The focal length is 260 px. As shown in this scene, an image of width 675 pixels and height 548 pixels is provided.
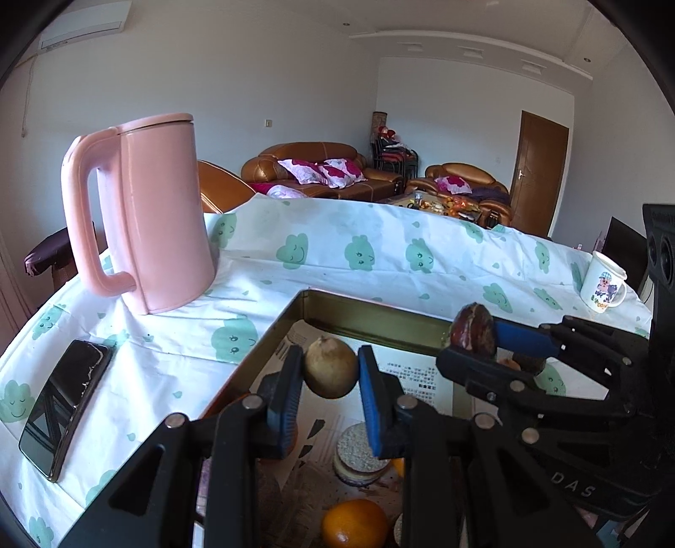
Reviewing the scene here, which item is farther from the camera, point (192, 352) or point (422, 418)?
point (192, 352)

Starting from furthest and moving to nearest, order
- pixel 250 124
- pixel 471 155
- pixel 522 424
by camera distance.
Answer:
pixel 471 155 > pixel 250 124 > pixel 522 424

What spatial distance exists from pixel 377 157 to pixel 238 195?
341.7 centimetres

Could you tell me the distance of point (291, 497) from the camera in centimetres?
11.6

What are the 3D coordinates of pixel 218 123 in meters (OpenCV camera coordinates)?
(-1.064, -1.573, 1.924)

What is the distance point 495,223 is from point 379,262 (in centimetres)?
323.2

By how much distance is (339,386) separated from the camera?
104 mm

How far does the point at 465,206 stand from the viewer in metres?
1.944

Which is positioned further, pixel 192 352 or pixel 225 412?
pixel 192 352

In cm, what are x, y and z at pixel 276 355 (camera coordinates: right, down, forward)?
(-4.4, 5.6, 20.5)

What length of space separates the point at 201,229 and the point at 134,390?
202 mm

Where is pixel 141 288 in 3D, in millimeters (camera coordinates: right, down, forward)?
(-209, 0, 230)

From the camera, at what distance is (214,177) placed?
1.080 meters

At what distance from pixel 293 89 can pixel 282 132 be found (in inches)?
23.83

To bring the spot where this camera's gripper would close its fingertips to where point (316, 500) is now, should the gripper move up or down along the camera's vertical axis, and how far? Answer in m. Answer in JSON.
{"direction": "down", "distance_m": 0.092}

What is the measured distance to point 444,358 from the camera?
0.119 m

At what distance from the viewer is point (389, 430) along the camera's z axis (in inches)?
2.75

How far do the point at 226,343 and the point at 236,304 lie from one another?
5.5 centimetres

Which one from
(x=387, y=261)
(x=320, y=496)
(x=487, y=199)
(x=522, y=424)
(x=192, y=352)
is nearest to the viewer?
(x=522, y=424)

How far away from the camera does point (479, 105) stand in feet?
9.379

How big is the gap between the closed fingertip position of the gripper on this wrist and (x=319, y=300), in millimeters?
105

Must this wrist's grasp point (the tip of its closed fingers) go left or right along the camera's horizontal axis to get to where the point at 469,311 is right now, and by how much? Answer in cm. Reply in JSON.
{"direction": "right", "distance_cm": 7.5}

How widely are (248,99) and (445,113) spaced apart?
315.8 centimetres

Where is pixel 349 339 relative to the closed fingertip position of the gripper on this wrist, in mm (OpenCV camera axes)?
(18, 12, 106)

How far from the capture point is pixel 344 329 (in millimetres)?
245

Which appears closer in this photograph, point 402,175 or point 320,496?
point 320,496

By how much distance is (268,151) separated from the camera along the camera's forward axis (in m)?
2.469
